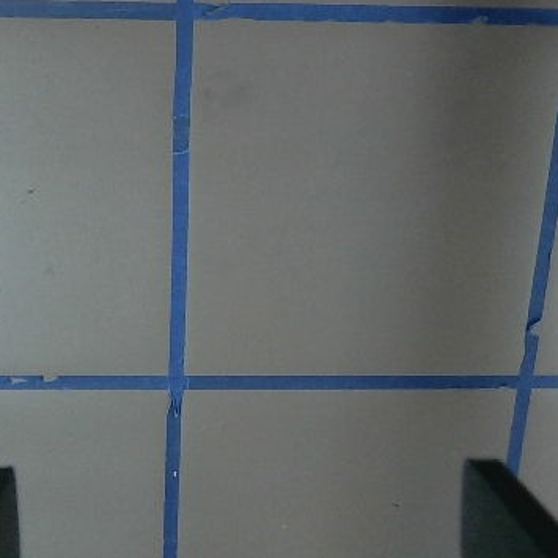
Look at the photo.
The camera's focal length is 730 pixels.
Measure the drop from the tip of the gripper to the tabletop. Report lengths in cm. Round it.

The tips are 30 cm up.

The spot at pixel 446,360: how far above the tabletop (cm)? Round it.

Its height is 0 cm.

